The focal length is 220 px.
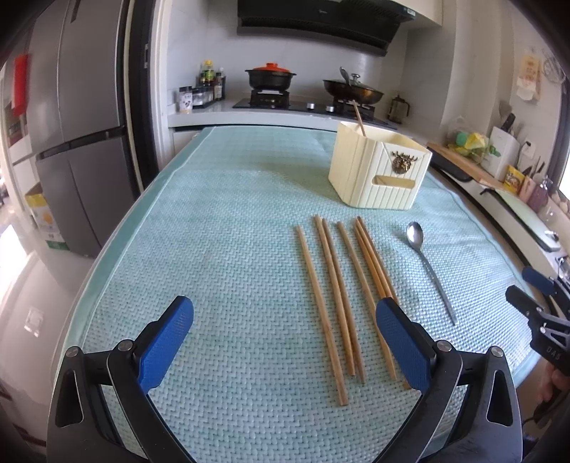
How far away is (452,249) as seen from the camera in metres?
0.308

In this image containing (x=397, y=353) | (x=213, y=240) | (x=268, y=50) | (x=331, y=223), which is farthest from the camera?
(x=268, y=50)

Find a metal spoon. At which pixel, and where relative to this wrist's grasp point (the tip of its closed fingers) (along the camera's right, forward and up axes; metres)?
(428, 264), offset (0.214, 0.142, -0.007)

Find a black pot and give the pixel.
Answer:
(271, 78)

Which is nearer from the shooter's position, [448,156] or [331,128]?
[448,156]

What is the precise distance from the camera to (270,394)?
142mm

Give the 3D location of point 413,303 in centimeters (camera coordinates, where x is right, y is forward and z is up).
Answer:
(15.2, 21.8, -7.9)

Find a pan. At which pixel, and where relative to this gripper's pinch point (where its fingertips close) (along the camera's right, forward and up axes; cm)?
(353, 91), offset (32.3, 68.7, 70.0)

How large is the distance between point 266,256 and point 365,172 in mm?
204

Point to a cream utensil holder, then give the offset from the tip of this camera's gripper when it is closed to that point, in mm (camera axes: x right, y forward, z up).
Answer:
(378, 171), offset (153, 191, 138)

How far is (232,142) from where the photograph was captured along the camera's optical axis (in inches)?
23.13

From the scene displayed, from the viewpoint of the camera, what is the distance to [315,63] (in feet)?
3.330

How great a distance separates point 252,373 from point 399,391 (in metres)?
0.134

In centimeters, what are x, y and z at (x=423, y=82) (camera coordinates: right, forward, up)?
(81.2, 84.4, 88.6)

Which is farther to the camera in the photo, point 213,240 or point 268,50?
point 268,50

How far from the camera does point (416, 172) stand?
1.074ft

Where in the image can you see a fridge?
(78, 125)

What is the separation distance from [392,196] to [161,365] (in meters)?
0.399

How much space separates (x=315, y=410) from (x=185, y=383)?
0.107m

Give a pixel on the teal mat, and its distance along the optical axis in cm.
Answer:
(232, 214), 32.1 cm

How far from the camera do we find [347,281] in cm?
24.4

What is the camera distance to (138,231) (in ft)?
0.892

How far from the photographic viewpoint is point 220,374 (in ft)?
0.494
